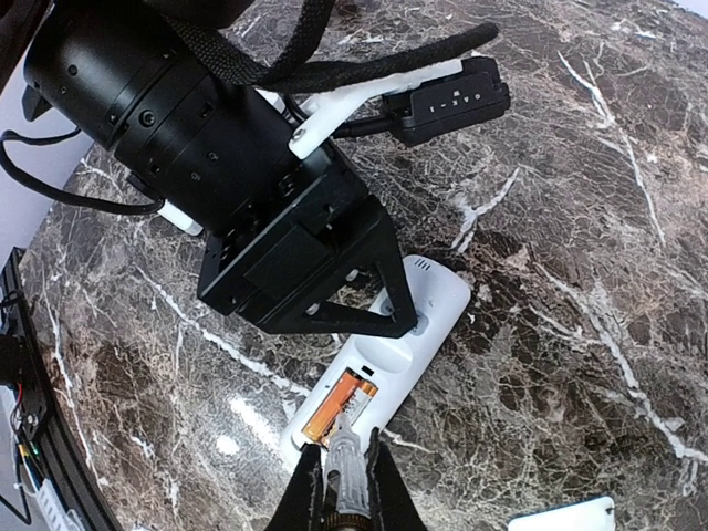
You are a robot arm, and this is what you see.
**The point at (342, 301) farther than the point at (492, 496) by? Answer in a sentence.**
The point at (342, 301) sits deeper in the scene than the point at (492, 496), by 6.5 centimeters.

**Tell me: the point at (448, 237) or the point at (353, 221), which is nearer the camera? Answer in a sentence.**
Of the point at (353, 221) and the point at (448, 237), the one nearer the lens is the point at (353, 221).

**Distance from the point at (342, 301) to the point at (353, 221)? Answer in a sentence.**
In the real scene, the point at (353, 221) and the point at (342, 301) are separated by 10.5 centimeters, point to point.

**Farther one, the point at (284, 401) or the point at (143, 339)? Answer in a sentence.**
Between the point at (284, 401) and the point at (143, 339), the more distant from the lens is the point at (143, 339).

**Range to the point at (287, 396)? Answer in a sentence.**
The point at (287, 396) lies at roughly 22.5 centimeters from the camera.

